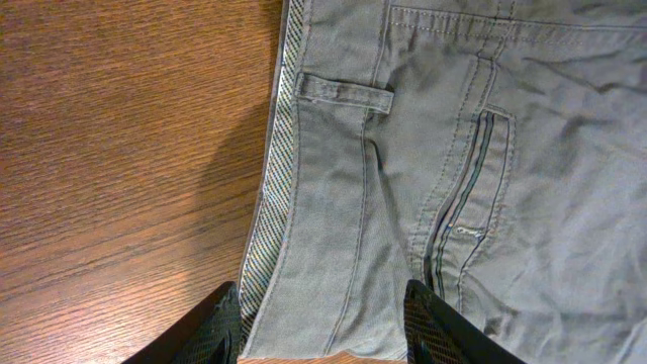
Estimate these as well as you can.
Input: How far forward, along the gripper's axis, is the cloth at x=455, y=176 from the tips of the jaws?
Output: Approx. 10.6 centimetres.
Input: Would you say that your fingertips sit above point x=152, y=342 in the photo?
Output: Yes.
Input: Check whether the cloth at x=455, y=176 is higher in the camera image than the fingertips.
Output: Yes.
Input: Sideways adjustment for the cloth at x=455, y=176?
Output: From here, 7.8 centimetres right.
